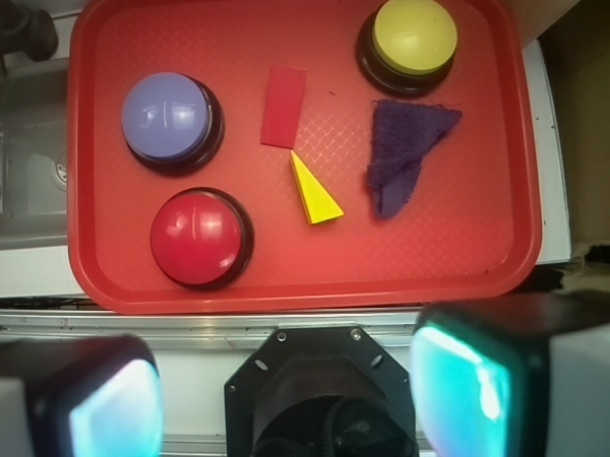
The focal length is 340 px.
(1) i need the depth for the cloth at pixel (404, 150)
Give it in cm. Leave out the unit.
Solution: 27.6
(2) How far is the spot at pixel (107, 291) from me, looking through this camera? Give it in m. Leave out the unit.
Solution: 0.274
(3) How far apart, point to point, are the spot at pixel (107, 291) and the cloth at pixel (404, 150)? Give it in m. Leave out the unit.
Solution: 0.276
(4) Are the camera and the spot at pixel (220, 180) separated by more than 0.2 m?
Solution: Yes.
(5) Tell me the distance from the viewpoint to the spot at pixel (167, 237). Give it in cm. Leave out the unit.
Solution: 25.3
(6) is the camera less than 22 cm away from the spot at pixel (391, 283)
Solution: No.
